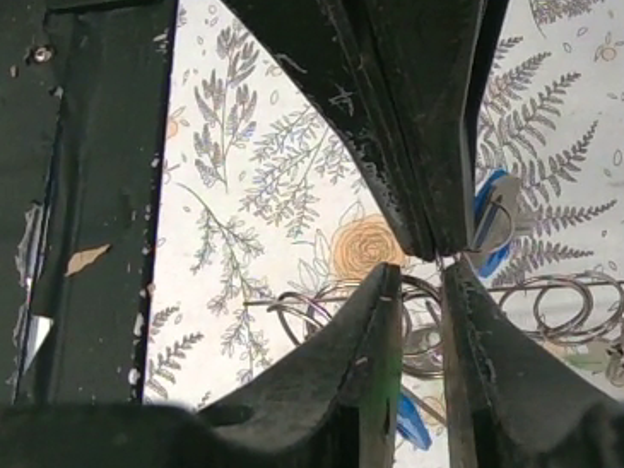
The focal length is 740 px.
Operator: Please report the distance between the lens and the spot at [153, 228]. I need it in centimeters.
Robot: Depth: 40.3 centimeters.
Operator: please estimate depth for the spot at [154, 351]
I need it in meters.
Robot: Looks like 0.381 meters.
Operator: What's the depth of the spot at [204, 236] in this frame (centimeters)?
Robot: It's roughly 39.3 centimeters from the lens.
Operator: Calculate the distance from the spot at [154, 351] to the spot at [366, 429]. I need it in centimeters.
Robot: They're about 30.8 centimeters apart.
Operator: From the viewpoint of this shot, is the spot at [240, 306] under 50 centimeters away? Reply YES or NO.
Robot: YES
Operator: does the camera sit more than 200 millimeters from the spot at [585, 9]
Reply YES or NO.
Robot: YES
